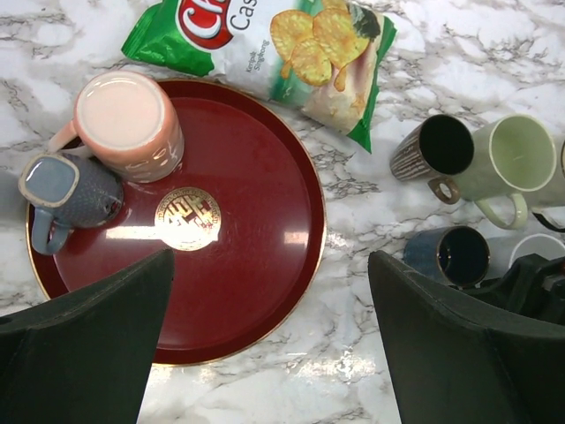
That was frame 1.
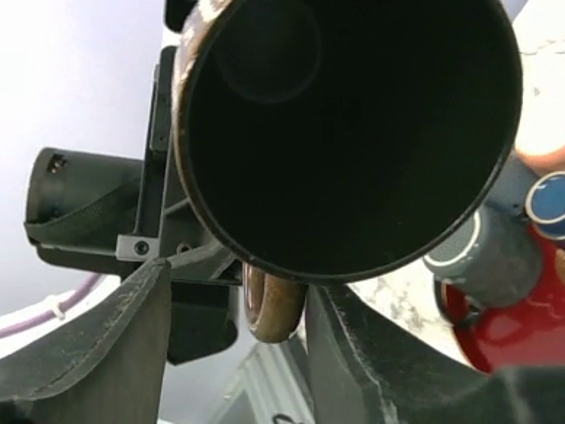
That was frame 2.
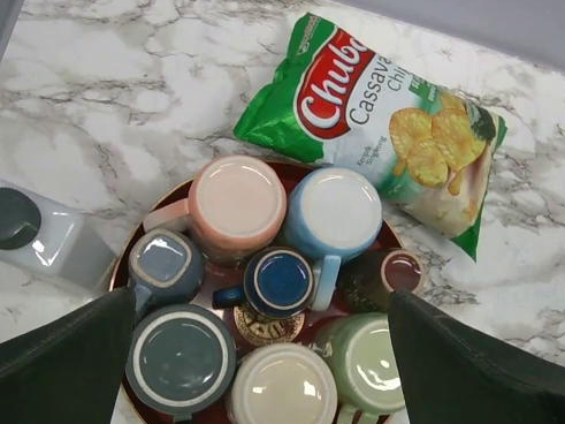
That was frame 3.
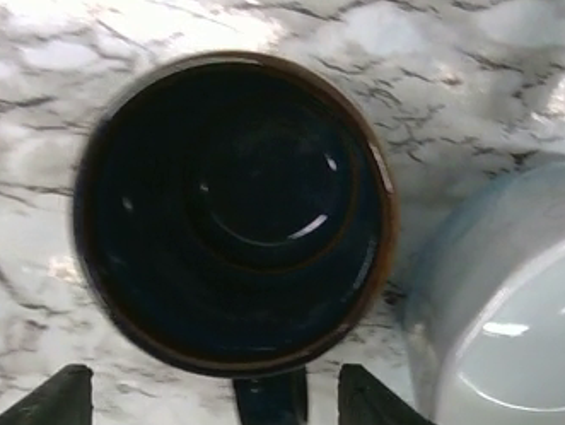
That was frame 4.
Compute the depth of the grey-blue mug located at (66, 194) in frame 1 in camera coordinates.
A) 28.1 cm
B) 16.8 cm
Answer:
A
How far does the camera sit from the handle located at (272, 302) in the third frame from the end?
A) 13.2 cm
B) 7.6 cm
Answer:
A
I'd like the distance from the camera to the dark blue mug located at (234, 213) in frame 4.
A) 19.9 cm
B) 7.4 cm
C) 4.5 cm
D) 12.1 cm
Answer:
A
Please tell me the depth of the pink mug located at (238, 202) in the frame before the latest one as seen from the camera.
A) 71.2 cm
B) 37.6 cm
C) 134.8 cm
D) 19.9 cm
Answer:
B
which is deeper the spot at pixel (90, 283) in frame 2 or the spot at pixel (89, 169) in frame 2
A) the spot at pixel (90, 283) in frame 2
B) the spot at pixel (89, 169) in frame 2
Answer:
A
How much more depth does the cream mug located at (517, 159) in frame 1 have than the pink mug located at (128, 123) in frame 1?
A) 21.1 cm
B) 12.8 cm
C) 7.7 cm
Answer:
B
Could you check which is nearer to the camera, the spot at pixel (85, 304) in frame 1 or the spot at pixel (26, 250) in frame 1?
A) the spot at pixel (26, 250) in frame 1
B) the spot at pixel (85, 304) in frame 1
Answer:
B
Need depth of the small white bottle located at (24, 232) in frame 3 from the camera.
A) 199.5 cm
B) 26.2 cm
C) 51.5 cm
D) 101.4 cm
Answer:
B
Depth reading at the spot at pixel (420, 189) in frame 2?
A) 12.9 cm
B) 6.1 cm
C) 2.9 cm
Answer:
A
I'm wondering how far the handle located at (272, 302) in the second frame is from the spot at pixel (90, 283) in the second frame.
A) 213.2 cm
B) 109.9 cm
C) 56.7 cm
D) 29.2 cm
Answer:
D
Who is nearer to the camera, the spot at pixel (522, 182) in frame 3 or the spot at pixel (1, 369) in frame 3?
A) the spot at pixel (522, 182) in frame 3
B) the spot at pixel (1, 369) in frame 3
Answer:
B
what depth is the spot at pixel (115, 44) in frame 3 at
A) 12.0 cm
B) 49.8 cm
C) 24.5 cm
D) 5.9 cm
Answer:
B
